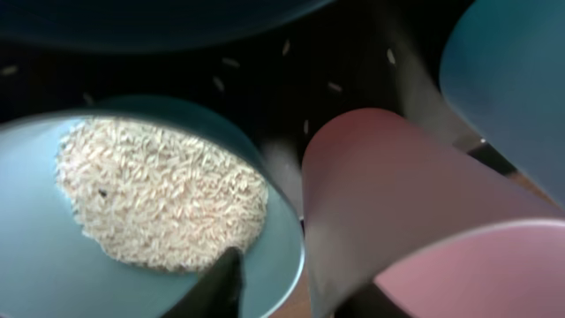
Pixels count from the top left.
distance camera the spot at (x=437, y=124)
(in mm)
~139 millimetres
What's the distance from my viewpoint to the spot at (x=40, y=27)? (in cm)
~10 centimetres
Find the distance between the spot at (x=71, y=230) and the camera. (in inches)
~5 inches
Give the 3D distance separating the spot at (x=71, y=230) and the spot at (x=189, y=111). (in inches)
~3 inches
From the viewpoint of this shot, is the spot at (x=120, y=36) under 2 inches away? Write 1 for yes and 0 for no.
0
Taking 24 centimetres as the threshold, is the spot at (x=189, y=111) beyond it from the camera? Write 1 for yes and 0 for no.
0
